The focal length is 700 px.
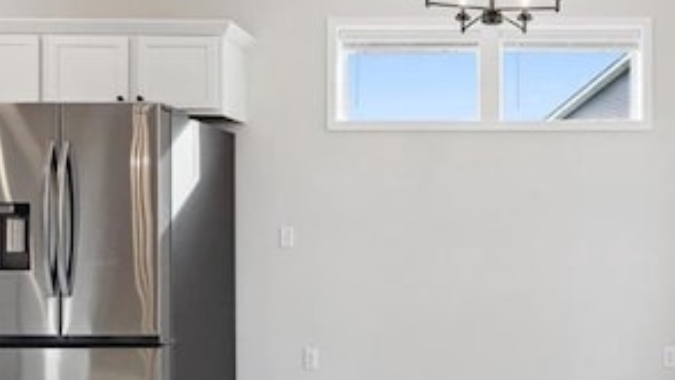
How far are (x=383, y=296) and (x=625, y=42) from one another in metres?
2.23

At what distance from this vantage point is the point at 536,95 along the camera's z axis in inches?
169

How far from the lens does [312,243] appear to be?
4473 mm

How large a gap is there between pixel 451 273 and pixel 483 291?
0.23 meters

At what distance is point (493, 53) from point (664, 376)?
2.29m

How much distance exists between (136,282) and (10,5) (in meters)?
2.27

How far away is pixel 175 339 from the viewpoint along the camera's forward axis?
371 cm

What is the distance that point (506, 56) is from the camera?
437cm

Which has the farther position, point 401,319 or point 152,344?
point 401,319

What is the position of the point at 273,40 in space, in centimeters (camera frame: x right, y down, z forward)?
(-36, -93, 458)

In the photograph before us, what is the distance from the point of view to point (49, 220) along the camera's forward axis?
3.68 metres

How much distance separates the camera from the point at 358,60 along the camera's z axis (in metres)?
4.59

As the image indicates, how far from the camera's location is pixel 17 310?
373cm

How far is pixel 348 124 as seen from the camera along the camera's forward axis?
4437 mm

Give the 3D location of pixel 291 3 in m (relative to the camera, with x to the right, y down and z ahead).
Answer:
(-0.24, -1.16, 4.57)

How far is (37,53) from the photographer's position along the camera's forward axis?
4.39 meters

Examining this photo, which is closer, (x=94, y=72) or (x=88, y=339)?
(x=88, y=339)

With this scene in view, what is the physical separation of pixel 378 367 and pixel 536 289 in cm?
110

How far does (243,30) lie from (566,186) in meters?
2.21

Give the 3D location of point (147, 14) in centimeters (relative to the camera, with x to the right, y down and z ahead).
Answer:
(-111, -107, 474)
